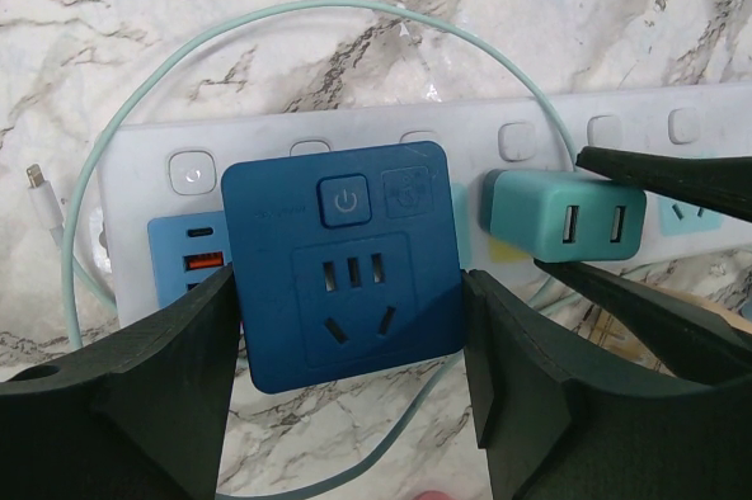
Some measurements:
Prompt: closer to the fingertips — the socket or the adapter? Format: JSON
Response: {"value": "adapter"}

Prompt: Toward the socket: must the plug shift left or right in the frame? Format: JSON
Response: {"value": "right"}

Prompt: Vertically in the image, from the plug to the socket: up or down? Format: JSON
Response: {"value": "up"}

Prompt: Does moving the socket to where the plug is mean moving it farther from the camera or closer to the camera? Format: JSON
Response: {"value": "closer"}

